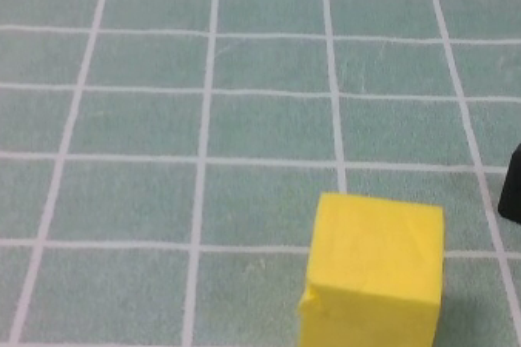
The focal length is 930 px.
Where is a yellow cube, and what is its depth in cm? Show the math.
Location: (370, 303)
Endpoints: (307, 274), (440, 297)
Apparent size = sqrt((440 - 307)^2 + (297 - 274)^2) = 135 px
True size ≈ 3.4 cm
Depth = focal length * true size / apparent size = 930 * 3.4 / 135 = 23.4 cm
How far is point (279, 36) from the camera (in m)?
0.385
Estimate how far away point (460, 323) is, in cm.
27.4
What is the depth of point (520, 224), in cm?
30.7
